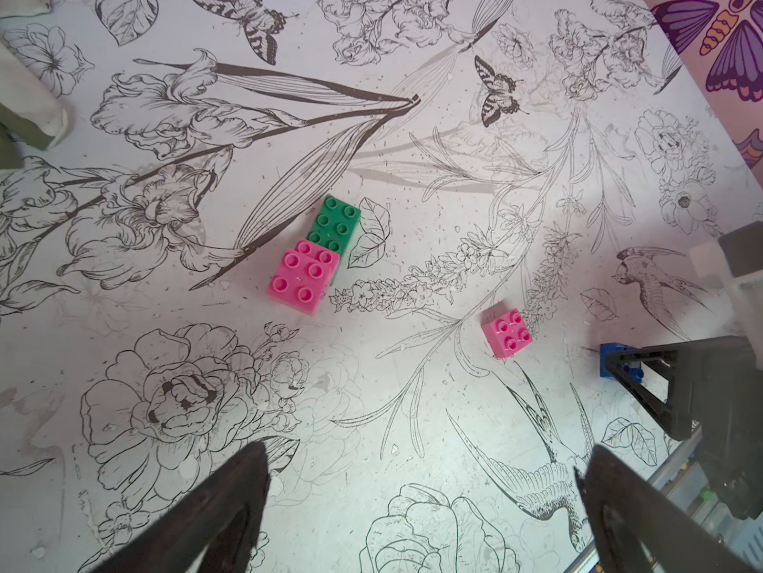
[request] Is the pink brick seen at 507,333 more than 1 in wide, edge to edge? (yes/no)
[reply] yes
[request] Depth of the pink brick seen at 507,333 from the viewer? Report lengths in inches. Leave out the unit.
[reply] 11.2
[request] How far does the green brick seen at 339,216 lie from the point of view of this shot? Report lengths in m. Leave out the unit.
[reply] 0.266
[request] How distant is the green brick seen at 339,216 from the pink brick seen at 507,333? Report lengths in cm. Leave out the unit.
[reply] 17.2
